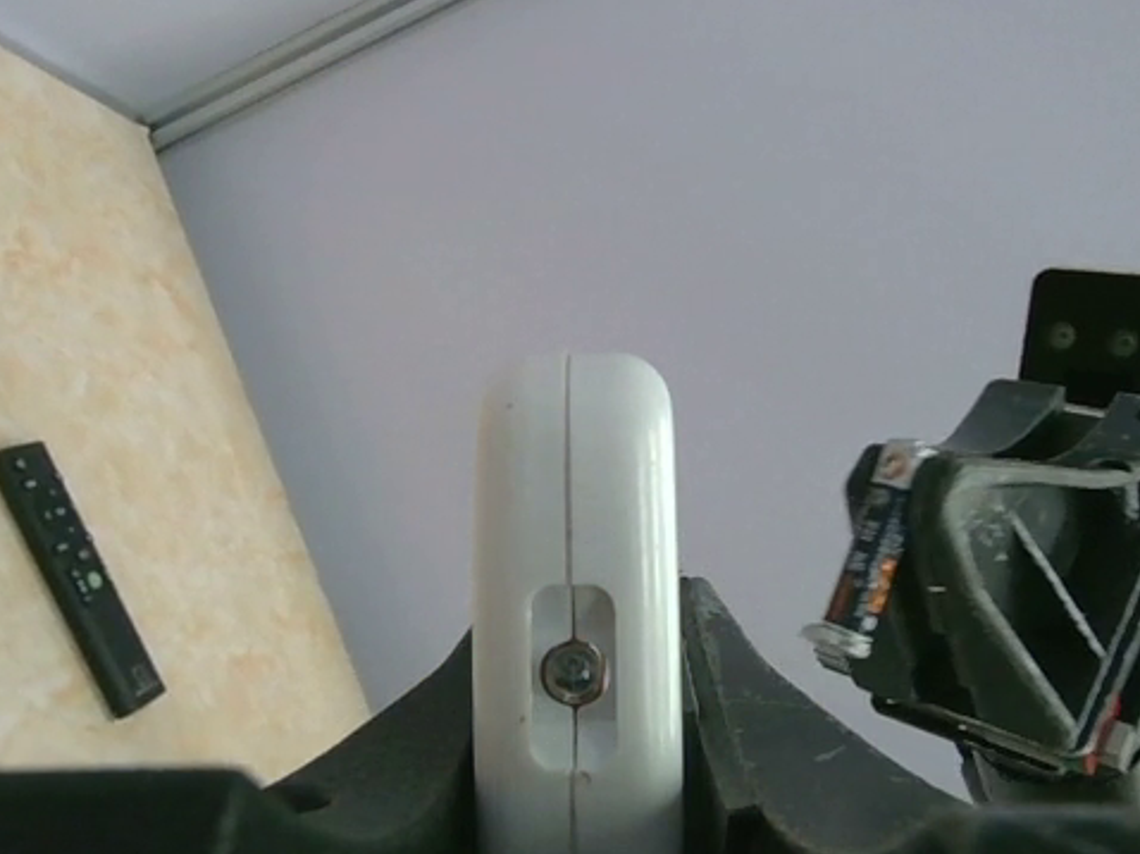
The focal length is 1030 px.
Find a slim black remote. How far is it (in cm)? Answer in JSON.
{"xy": [20, 466], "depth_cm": 52.6}
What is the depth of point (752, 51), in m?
0.849
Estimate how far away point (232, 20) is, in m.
0.826
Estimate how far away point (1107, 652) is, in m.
0.236
